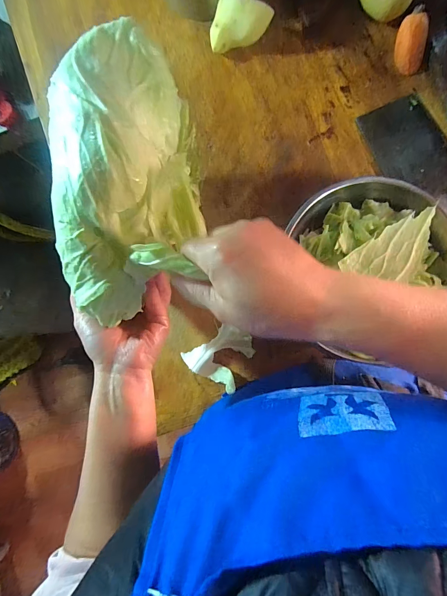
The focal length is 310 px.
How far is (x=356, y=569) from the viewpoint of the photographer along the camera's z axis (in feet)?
0.44

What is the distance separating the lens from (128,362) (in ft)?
1.02

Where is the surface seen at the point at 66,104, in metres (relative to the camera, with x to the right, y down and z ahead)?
(-0.112, -0.139, 0.219)

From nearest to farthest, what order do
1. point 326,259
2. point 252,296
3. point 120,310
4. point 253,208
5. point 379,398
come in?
point 252,296
point 379,398
point 120,310
point 326,259
point 253,208

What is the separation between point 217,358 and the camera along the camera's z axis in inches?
17.64

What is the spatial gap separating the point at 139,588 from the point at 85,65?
33.0 cm

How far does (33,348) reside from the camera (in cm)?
132.9

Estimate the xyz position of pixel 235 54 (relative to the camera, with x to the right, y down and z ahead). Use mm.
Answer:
(18, -379, 478)

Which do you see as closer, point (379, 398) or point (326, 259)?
point (379, 398)

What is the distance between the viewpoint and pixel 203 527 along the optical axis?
0.555 ft

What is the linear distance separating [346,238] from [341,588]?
0.35 m

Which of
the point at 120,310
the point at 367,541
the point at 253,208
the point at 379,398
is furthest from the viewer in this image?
the point at 253,208

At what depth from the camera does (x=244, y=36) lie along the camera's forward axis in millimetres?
454

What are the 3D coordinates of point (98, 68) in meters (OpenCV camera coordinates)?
(-0.095, -0.174, 0.232)

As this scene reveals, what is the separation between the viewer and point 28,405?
1343 mm

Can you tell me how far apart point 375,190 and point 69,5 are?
56.8 centimetres

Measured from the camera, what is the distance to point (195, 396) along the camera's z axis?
1.476 ft

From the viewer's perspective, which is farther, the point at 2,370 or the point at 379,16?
the point at 2,370

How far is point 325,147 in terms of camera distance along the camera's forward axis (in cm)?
46.6

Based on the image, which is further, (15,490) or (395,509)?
(15,490)

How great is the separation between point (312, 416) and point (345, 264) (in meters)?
0.24

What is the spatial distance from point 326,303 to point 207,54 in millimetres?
486

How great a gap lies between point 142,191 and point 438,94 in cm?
48.7
